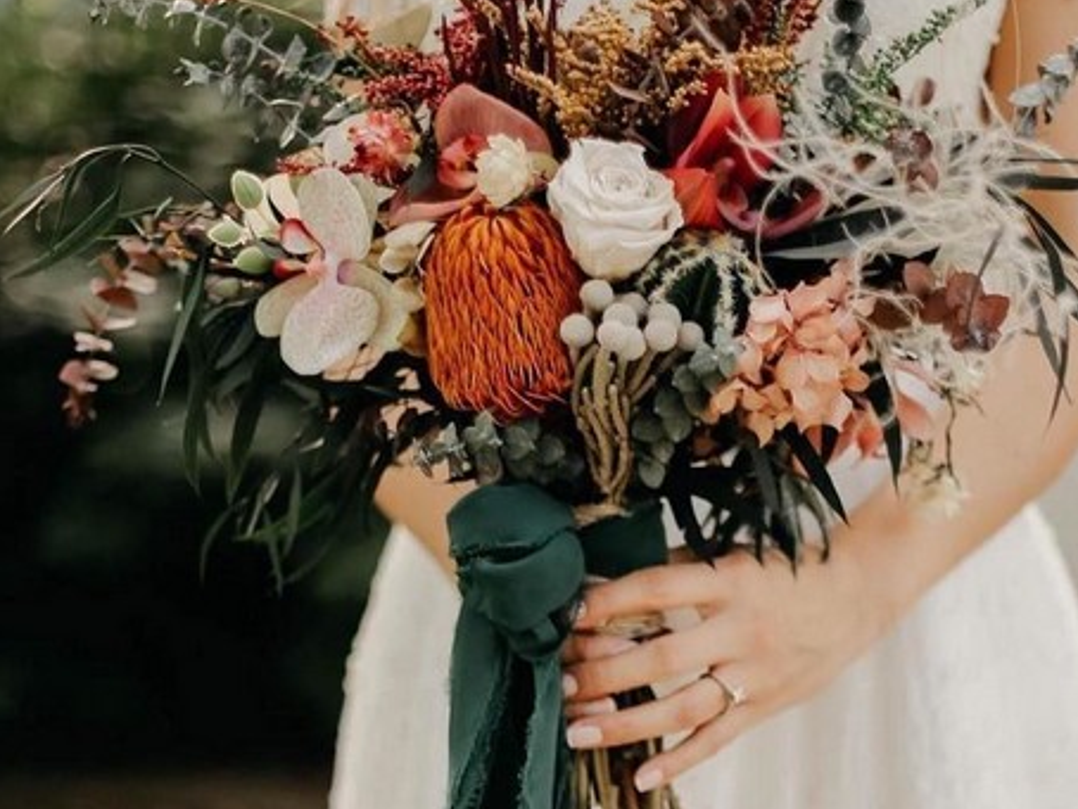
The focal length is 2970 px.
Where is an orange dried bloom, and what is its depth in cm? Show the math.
Position in the image: (499, 309)
Opposite edges: (499, 212), (499, 418)
Apparent span = 418 - 212 = 206 px
Real span ≈ 9.8 cm
Depth = focal length × real span / apparent span = 2970 × 9.8 / 206 = 141.3 cm
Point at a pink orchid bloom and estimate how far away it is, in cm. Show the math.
Position in the image: (331, 281)
Opposite edges: (328, 169), (331, 366)
Apparent span = √((331 - 328)² + (366 - 169)²) = 197 px
Real span ≈ 9.6 cm
Depth = focal length × real span / apparent span = 2970 × 9.6 / 197 = 144.7 cm
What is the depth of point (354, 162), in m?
1.454
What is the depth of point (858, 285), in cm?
141.8
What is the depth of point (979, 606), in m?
1.863
